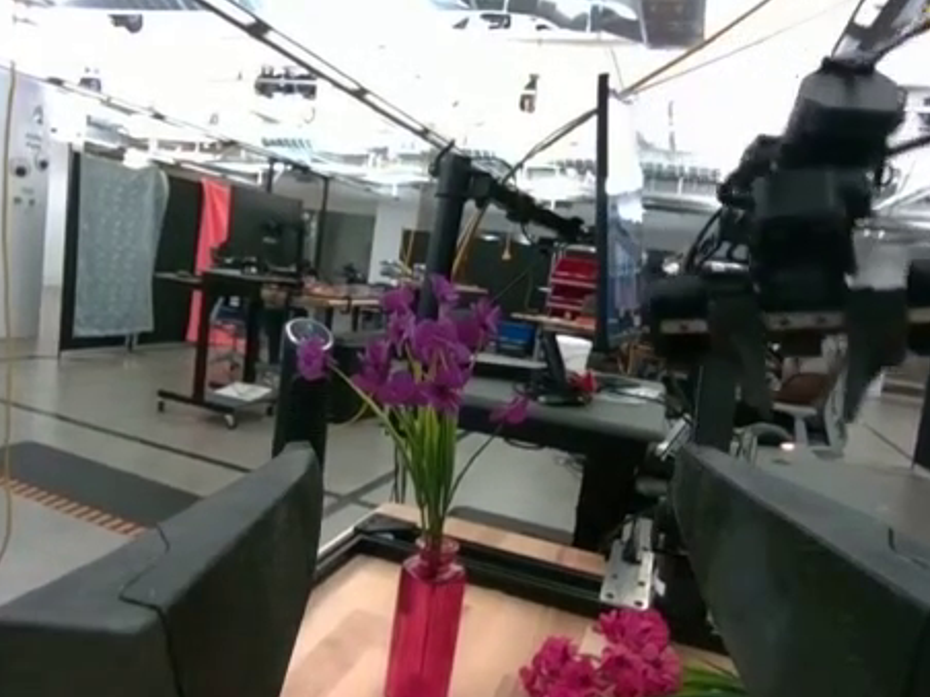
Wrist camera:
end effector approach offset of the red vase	33.2 cm.
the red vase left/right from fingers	Left: 1.8 cm.
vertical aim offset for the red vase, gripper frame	Down: 28.5 cm.
